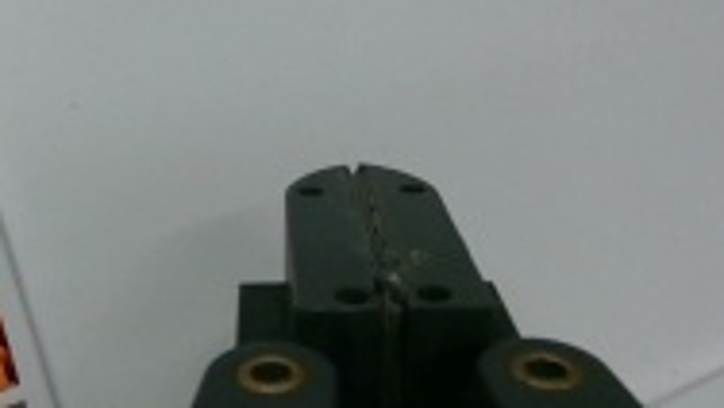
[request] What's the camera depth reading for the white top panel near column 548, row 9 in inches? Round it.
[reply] ~7 in
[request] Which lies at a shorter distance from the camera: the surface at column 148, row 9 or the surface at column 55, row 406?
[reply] the surface at column 55, row 406
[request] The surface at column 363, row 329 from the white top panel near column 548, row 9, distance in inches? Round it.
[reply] ~4 in
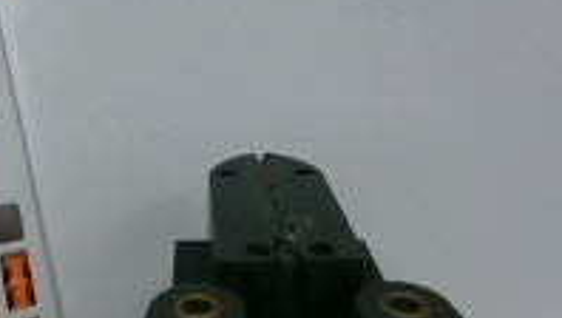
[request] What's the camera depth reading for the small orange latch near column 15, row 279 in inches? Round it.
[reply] ~3 in
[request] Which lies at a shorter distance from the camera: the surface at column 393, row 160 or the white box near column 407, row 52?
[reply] the surface at column 393, row 160
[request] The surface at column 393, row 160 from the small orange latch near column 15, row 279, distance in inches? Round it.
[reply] ~3 in
